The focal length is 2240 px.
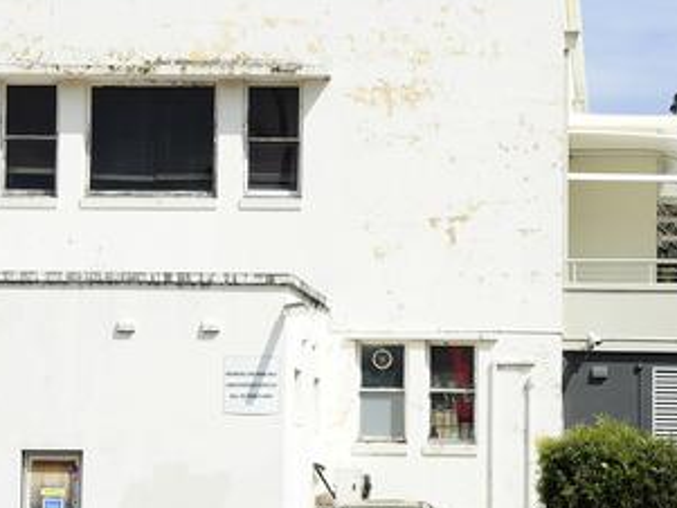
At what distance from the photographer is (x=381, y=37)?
34.6m

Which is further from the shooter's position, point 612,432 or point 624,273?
point 624,273

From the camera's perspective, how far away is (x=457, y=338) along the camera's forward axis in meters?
34.3

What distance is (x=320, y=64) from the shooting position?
114 feet

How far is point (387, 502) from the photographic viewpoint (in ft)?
90.3

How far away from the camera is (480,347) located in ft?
113

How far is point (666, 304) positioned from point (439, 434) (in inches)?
159

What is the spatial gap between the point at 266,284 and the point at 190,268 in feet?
15.0

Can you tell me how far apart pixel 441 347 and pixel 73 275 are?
6.96 metres

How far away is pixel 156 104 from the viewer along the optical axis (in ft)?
115

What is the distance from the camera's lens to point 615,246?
3857cm

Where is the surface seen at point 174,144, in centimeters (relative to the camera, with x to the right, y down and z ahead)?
(-255, -169, 3480)

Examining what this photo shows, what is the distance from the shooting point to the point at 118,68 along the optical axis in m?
34.5

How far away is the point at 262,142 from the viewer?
1368 inches

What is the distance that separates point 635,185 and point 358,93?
240 inches

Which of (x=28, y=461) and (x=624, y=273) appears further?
(x=624, y=273)

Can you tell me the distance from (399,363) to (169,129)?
509 cm

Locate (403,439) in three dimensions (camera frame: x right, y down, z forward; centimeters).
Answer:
(100, 283, 3428)

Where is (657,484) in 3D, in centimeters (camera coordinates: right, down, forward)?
(438, 316, 3086)

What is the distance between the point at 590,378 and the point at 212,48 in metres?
7.77
